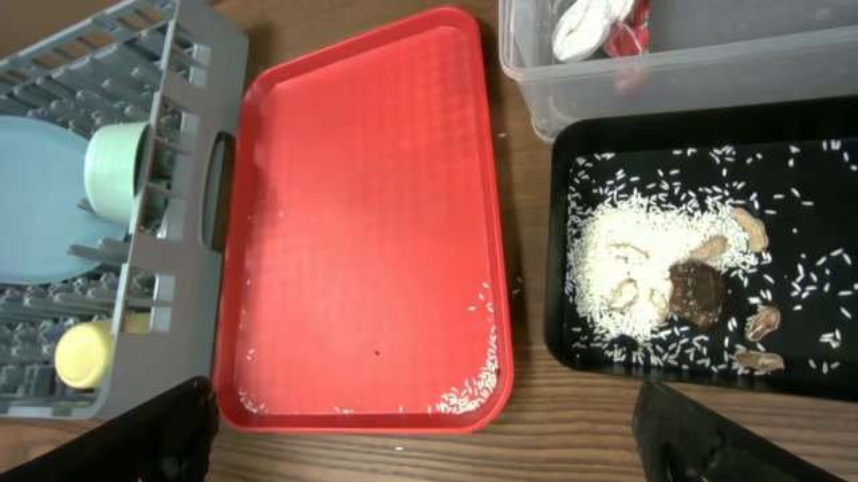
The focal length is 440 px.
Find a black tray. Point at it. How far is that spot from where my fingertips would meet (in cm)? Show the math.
Where the fingertips would meet: pixel (423, 399), depth ≈ 9.5 cm
Black tray: pixel (758, 127), depth ≈ 30.2 cm
Forward = object depth - fingertip depth = 30.2 - 9.5 = 20.7 cm
Right of the fingertips ≈ 23.5 cm
Down from the fingertips ≈ -11.4 cm
Distance = √(forward² + right² + down²) = √(20.7² + 23.5² + (-11.4)²) = 33.3 cm
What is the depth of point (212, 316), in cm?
46.6
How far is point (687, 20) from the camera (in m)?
0.357
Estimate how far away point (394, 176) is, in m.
0.429
